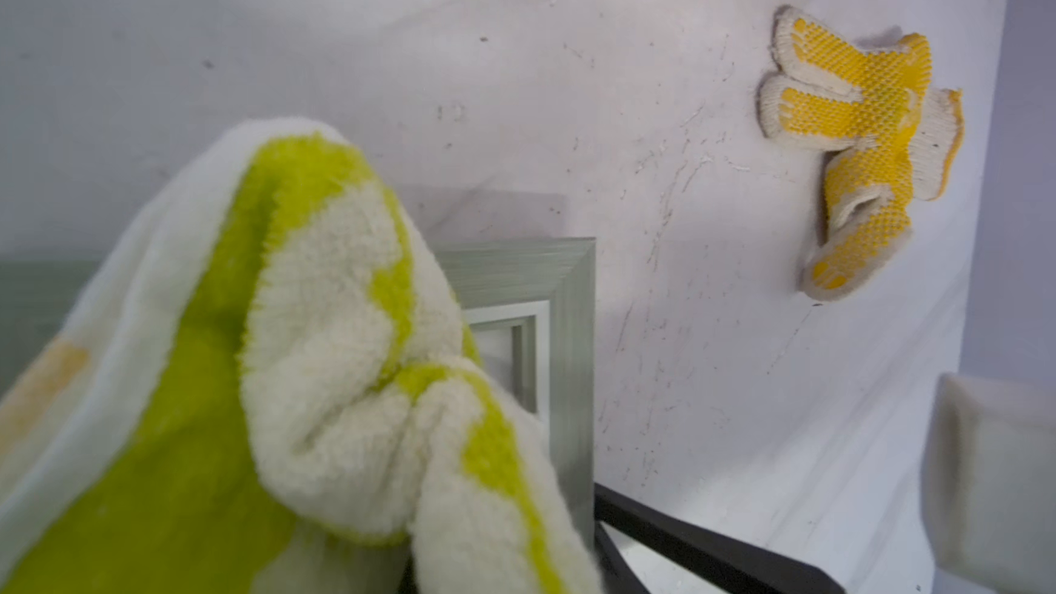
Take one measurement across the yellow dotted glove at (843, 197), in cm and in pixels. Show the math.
Physical span ≈ 14.2 cm
Edges: (822, 299), (874, 49)
Span in pixels = √((874 - 822)² + (299 - 49)²) = 255 px
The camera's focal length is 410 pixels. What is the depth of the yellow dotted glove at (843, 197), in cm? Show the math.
Depth = focal length · physical span / span in pixels = 410 · 14.2 / 255 = 22.8 cm
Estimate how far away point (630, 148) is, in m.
0.160
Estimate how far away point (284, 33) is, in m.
0.101
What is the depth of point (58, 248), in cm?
8.4
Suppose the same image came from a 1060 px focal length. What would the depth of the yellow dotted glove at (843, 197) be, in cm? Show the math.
Depth = focal length · physical span / span in pixels = 1060 · 14.2 / 255 = 59.0 cm
